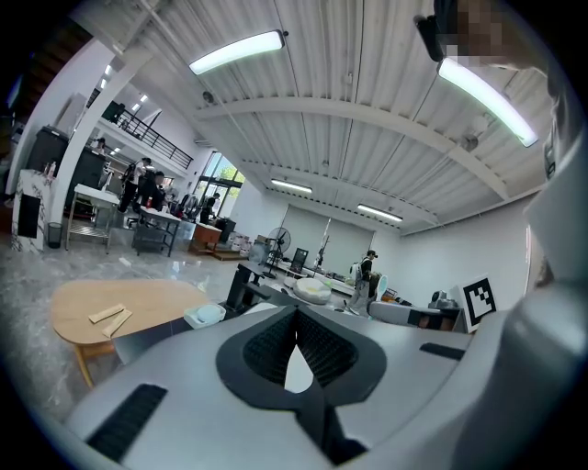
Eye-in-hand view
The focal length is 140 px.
<question>Compute the depth of the point at (190, 211) in camera coordinates.</question>
<answer>The point at (190, 211) sits about 5.38m away.</answer>
<question>Find the distance between the point at (375, 233) and the camera.</question>
<answer>The depth is 4.40m.</answer>
<question>Has the point at (341, 241) got more than 11m of space between it and the camera? (yes/no)</question>
<answer>no</answer>
<question>What's the straight distance from the point at (367, 222) over to the point at (290, 133)?</question>
<answer>About 3.71m, straight-line.</answer>
<question>Where along the depth axis is the point at (217, 180), counting from the camera?</question>
<answer>Around 5.07m.</answer>
<question>Quick sanity check: the point at (367, 222) more than 9m out from the camera? (yes/no)</question>
<answer>no</answer>
<question>Give me the direct distance from the point at (341, 241) to the point at (375, 233).</question>
<answer>I get 1.25m.</answer>
